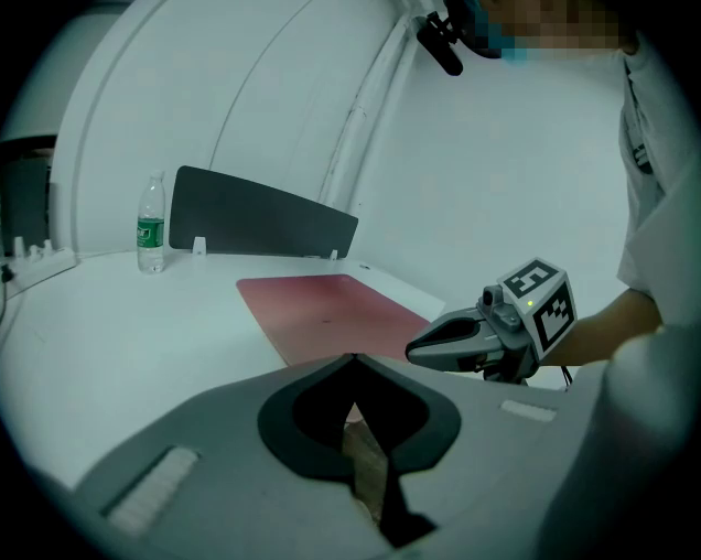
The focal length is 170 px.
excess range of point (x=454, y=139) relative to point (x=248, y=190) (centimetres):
26
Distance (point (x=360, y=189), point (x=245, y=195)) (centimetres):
62
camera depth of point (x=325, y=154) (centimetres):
69
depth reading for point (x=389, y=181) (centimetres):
96
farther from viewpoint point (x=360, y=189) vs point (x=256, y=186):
point (x=360, y=189)
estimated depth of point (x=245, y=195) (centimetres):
44
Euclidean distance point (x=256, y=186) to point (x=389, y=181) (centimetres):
83
